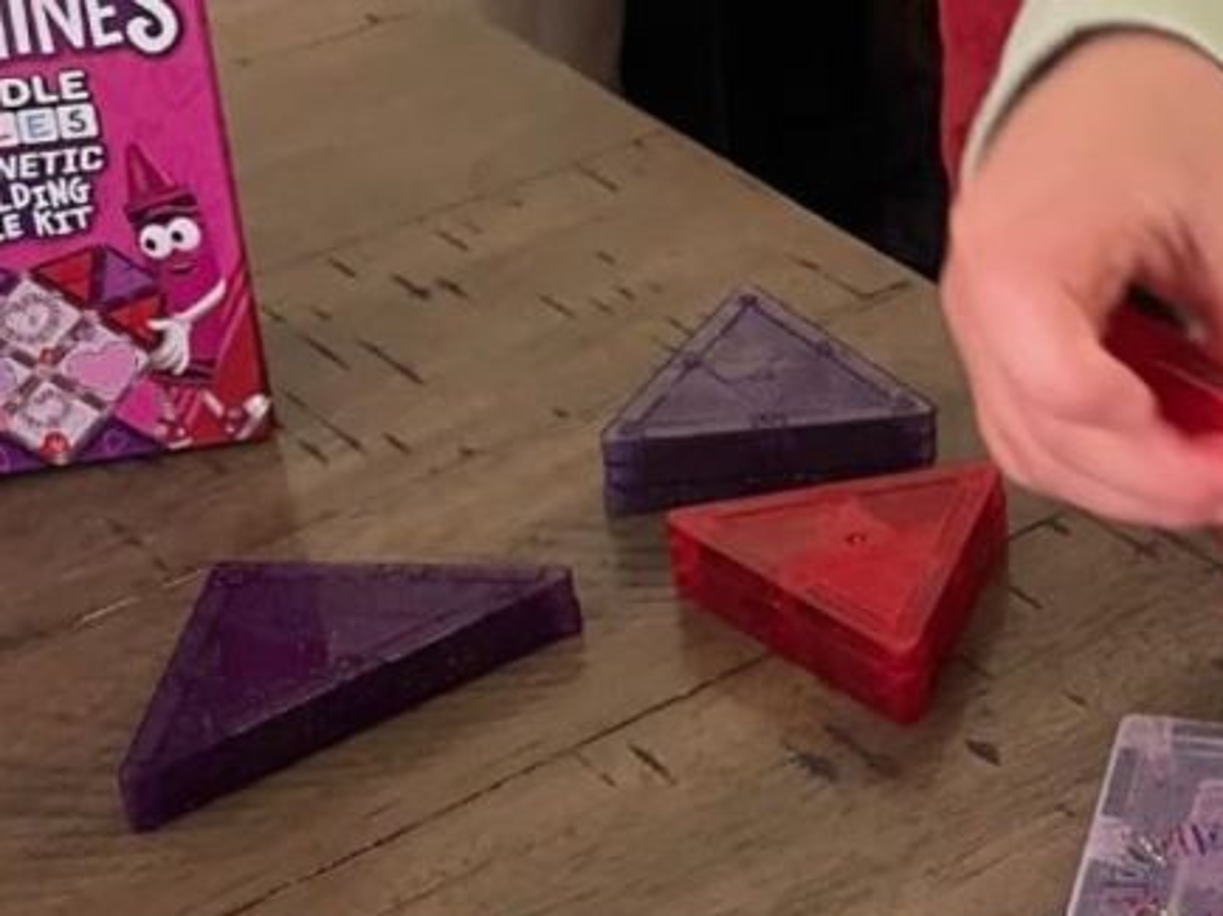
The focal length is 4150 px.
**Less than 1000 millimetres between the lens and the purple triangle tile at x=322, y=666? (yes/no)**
Yes.

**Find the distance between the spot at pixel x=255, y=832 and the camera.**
The depth is 755 millimetres.

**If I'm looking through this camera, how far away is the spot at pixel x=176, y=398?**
The depth is 851 millimetres.

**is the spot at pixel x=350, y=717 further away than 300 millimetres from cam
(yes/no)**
Yes.

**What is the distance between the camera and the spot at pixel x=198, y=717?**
It's roughly 763 millimetres from the lens.

